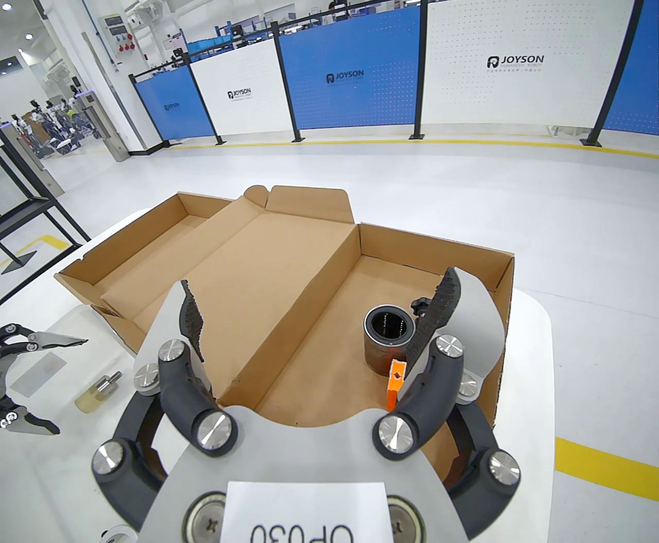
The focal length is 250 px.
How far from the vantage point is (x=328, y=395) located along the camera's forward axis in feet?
0.930

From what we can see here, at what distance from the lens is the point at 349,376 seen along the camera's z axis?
0.294 m

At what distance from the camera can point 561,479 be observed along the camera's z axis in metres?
0.569

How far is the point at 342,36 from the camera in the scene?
211.6 centimetres

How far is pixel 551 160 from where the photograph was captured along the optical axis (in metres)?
1.675

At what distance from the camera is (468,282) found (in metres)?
0.093

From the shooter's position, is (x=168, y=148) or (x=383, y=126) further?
(x=168, y=148)

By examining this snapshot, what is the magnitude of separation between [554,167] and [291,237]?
2.261 meters

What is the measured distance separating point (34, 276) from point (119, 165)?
3.565 metres

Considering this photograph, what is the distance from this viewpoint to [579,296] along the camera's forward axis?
0.947 m

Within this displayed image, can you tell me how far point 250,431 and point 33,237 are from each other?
154.40 inches

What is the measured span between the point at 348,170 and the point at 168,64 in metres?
3.110

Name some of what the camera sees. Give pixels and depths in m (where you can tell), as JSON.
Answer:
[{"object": "metal stud", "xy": [97, 393], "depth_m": 0.327}, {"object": "black bearing sleeve", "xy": [389, 333]}, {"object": "black knob", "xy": [417, 307]}, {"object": "cardboard box", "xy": [288, 288], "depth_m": 0.328}]

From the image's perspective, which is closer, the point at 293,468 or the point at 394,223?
the point at 293,468

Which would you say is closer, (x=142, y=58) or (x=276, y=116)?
(x=276, y=116)

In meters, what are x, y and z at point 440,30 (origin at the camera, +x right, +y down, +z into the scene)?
(1.042, -1.932, 1.784)

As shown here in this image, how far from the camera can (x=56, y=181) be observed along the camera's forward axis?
12.552 ft

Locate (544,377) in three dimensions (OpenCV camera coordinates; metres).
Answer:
(0.266, 0.119, 0.263)
